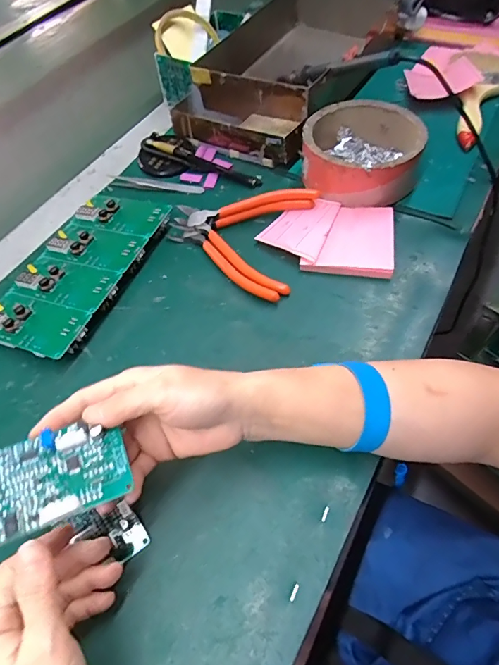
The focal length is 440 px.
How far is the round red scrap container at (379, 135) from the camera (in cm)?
46.4
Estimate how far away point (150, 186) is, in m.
0.498
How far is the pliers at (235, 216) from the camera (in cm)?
42.7
